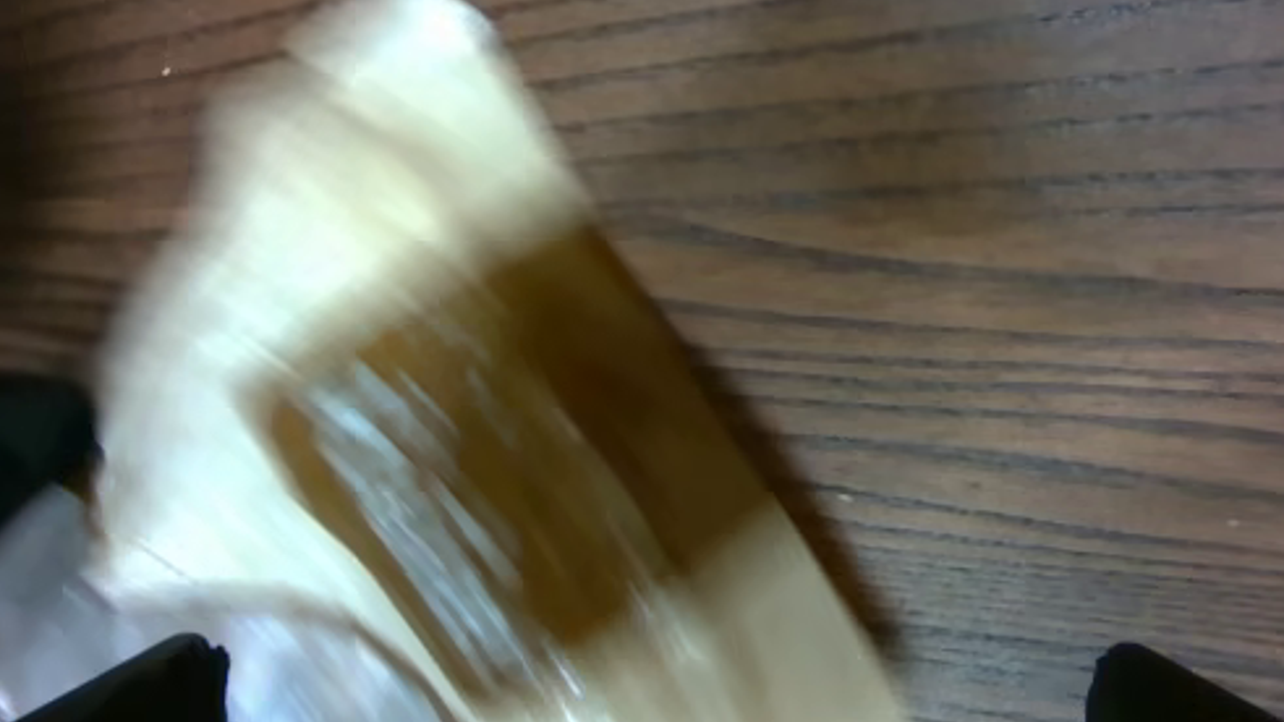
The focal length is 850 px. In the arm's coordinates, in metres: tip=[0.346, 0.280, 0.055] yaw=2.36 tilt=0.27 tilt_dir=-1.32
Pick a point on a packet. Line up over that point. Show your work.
Packet: at (424, 459)
Where the gripper would land: (764, 470)
Offset right in the picture ~ -0.066 m
Offset up in the picture ~ -0.004 m
Picture right, in the arm's axes = (cos(yaw), sin(yaw)) = (cos(2.36), sin(2.36)) = (-0.710, 0.704)
Picture up, in the arm's axes = (-sin(yaw), cos(yaw)) = (-0.704, -0.710)
Move = offset right * picture right + offset up * picture up = -0.066 * (-0.710, 0.704) + (-0.004) * (-0.704, -0.710) = (0.050, -0.044) m
Target = tip + move = (0.346, 0.280) + (0.050, -0.044) = (0.396, 0.236) m
Length of the move = sqrt(0.050**2 + (-0.044)**2) = 0.067 m
Lined up before the move (within 0.02 m)? 0.067 >= 0.02, so no
